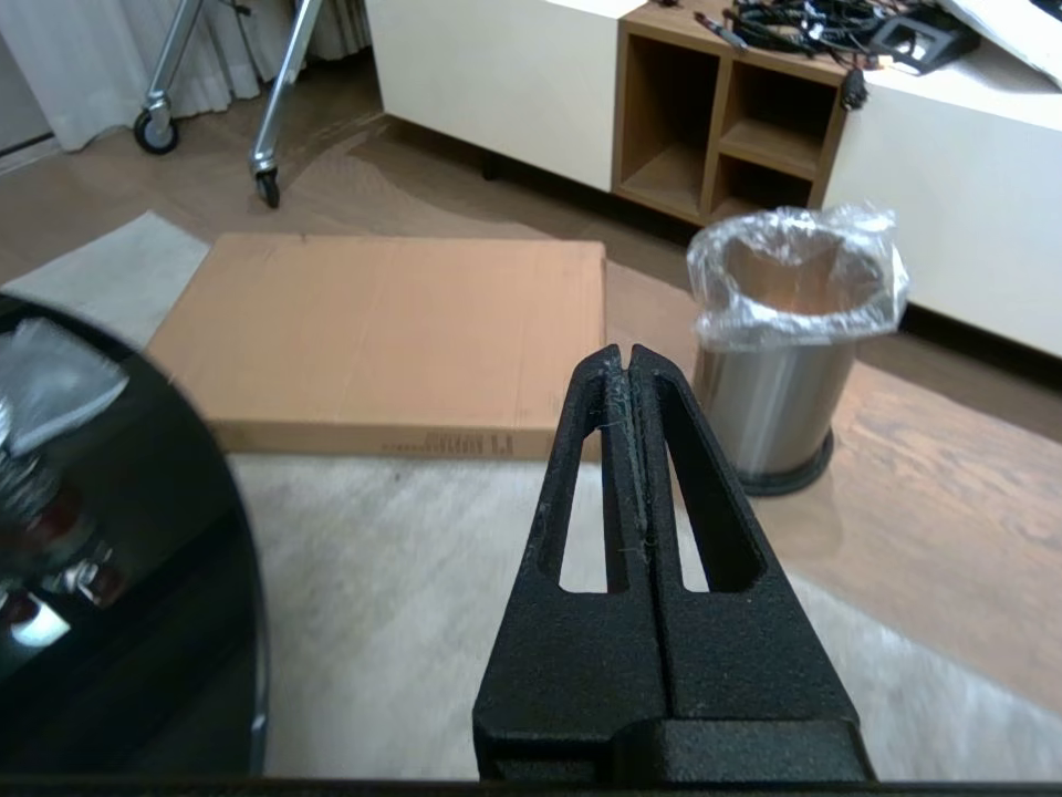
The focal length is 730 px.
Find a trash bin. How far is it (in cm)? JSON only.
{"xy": [783, 366], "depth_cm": 84.2}
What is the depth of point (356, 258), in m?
1.27
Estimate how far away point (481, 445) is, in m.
1.02
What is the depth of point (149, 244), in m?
1.46
